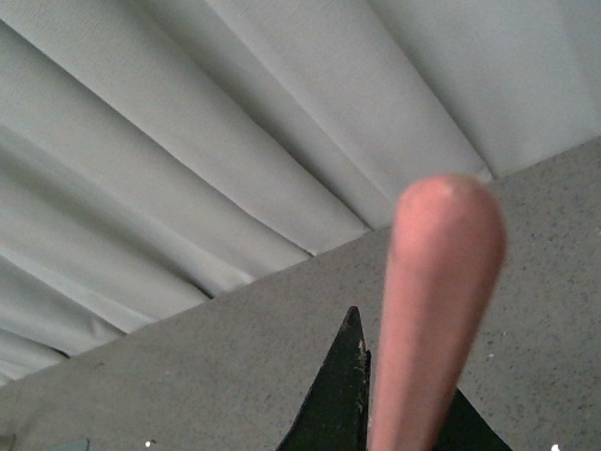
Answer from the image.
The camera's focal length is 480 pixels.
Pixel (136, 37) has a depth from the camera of 36.2 centimetres.
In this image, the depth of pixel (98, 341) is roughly 78.7 centimetres.
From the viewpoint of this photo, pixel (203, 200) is 49.6 centimetres away.
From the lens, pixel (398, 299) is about 4.8 centimetres away.
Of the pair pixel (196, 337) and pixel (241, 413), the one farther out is pixel (196, 337).
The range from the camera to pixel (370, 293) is 47.1 centimetres.
